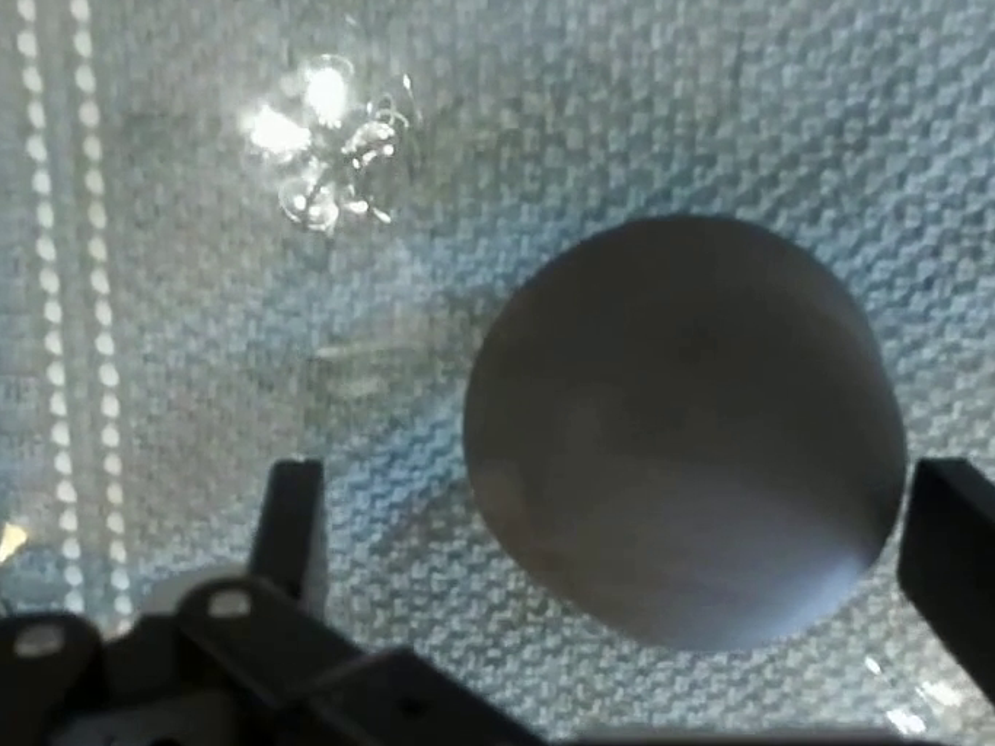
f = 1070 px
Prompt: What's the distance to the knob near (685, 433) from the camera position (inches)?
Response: Approx. 5.5 inches.

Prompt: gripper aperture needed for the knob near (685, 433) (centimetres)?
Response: Approx. 6.1 centimetres.

